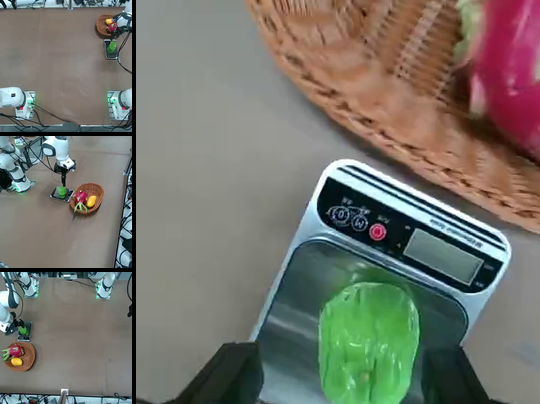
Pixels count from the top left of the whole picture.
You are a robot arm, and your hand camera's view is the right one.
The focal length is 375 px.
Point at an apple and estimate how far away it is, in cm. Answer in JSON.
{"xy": [369, 349], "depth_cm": 20.1}
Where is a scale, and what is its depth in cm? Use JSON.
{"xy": [348, 207], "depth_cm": 26.5}
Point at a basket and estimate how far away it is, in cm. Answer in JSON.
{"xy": [377, 107], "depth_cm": 21.4}
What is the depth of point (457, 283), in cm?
27.1
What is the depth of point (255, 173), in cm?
28.2
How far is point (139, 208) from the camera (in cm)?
29.2
